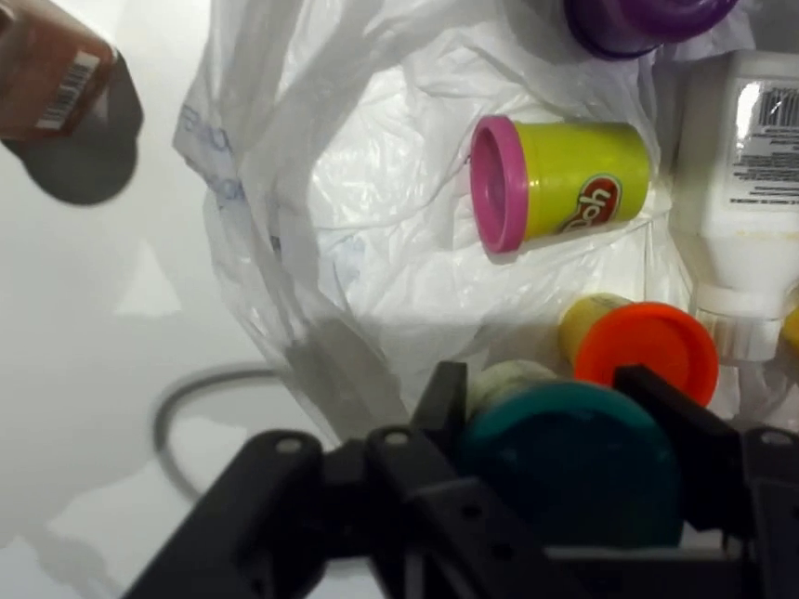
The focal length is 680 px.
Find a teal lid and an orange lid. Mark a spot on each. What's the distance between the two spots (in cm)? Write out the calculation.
Teal lid: pixel (565, 448), depth ≈ 14.4 cm
Orange lid: pixel (648, 333), depth ≈ 24.3 cm
Gap in the image plane ≈ 5.5 cm
Depth gap = 24.3 - 14.4 = 9.9 cm
Total distance = √(gap in the image plane² + depth gap²) = √(5.5² + 9.9²) = 11.3 cm
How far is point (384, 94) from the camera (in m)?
0.266
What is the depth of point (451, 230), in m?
0.280
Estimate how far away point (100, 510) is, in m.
0.309
